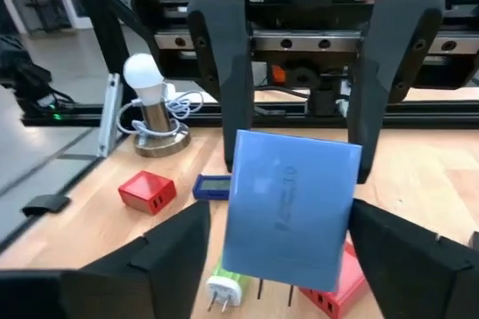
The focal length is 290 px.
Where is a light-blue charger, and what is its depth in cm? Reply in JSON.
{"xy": [296, 172], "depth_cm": 9.8}
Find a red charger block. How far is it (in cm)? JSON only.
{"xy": [147, 192], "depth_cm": 35.2}
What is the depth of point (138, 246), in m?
0.07
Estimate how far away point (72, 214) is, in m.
0.37
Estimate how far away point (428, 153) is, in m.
0.41
